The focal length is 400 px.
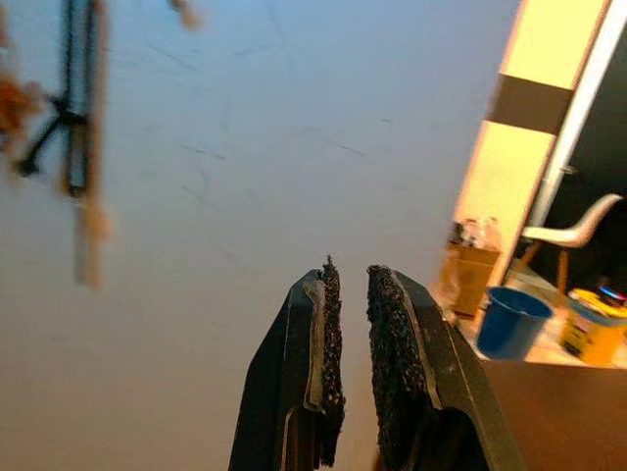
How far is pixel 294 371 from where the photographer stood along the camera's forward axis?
7.2cm

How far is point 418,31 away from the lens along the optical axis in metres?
0.174

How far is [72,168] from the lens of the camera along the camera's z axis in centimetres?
18.3

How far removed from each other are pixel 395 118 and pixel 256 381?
14.5 cm

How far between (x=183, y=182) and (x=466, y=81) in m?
0.140

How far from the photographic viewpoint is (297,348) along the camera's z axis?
0.251 feet

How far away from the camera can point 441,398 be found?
67 mm

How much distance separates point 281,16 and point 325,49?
0.023 metres

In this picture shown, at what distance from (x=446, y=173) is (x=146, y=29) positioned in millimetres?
150

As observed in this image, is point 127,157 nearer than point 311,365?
No

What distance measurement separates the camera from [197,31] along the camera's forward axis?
170 mm

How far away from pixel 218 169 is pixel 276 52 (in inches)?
2.29

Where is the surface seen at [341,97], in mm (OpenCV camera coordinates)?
(13, -59, 180)

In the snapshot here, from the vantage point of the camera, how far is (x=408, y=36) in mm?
175

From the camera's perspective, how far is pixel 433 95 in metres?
0.182

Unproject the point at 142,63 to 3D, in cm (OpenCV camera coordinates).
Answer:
(-7.4, -7.1, 17.2)

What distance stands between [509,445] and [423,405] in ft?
0.046

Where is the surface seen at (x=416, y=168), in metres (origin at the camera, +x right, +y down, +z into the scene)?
(0.051, -0.028, 0.191)

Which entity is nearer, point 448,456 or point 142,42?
point 448,456

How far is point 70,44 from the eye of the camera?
16.8 centimetres

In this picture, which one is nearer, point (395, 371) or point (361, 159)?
point (395, 371)
